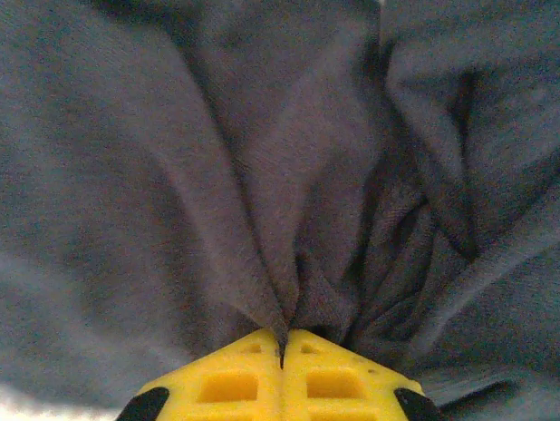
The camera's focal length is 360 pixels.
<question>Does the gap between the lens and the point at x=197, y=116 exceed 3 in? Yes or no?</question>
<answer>Yes.</answer>
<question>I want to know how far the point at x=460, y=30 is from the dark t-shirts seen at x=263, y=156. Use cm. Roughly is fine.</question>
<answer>About 6 cm.</answer>
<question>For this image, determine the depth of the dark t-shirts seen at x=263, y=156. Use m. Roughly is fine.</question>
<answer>About 0.10 m.</answer>
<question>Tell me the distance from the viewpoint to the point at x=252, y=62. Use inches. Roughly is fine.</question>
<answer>About 4 in.</answer>
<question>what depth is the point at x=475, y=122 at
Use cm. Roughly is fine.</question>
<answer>About 9 cm.</answer>
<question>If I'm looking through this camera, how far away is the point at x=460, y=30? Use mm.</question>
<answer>About 86 mm.</answer>
